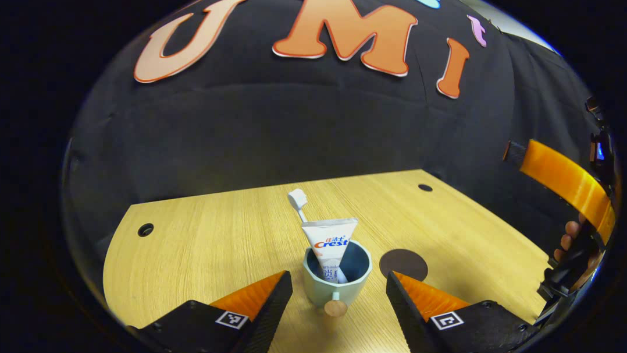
Give an estimate of the distance between the spot at (480, 223) and the spot at (308, 183). Use centimetres.
Just about 58.3 cm.

How much farther from the viewer is the spot at (308, 183) than the spot at (471, 259)? Use centimetres.
Approximately 31.5 cm.

Which one is closer to the lens, the spot at (238, 190) or the spot at (400, 214), in this image?
Closer: the spot at (400, 214)

Which is closer: the spot at (387, 81), the spot at (455, 155)?
It's the spot at (387, 81).

what's the real distance the spot at (238, 190) to the spot at (387, 81)
Use centimetres.
~55.3 cm

For the log: distance between the spot at (455, 155) and the spot at (471, 259)? Use centimetres.
Approximately 60.4 cm.

What's the z-distance of the spot at (480, 223) from the camera? Use centimetres.
Estimated at 38.7 cm.

